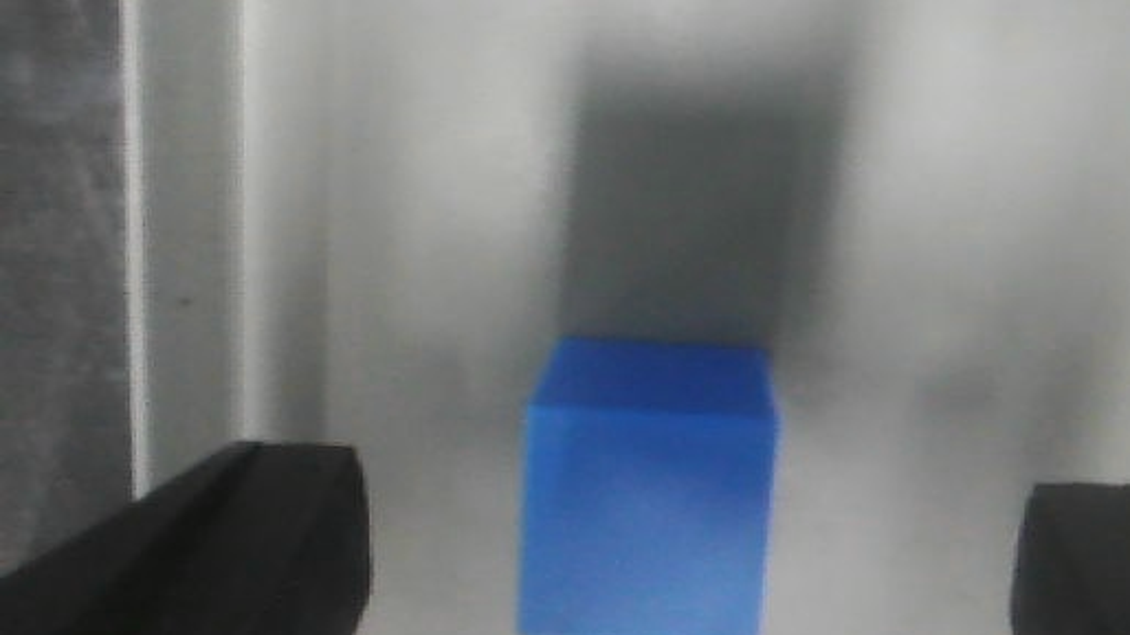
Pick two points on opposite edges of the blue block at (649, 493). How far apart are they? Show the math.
Real size ≈ 3.4 cm
Edge pixels: (525, 486), (769, 500)
Apparent size = √((769 - 525)² + (500 - 486)²) = 244 px
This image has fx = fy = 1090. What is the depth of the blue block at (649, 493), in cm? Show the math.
Distance = focal length · real size / apparent size = 1090 · 3.4 / 244 = 15.2 cm
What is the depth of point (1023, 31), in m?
0.171
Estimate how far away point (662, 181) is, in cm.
17.6
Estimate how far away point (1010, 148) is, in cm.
17.6
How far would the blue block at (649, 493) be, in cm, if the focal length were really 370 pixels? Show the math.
Distance = focal length · real size / apparent size = 370 · 3.4 / 244 = 5.2 cm
